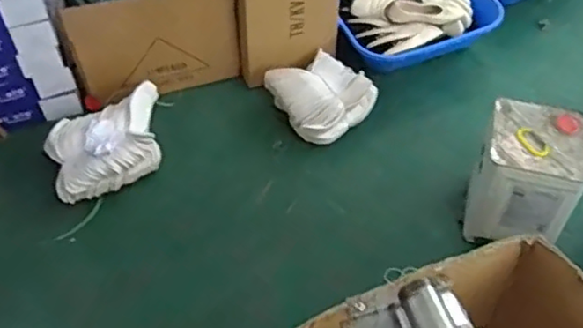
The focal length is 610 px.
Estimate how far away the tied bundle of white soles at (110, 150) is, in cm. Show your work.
Opposite edges: (43, 149), (159, 96)
Actual size: about 38.0 cm
Size in pixels = sqrt((159 - 43)^2 + (149 - 96)^2) = 128 px
Depth = focal length * actual size / size in pixels = 610 * 38.0 / 128 = 181.1 cm
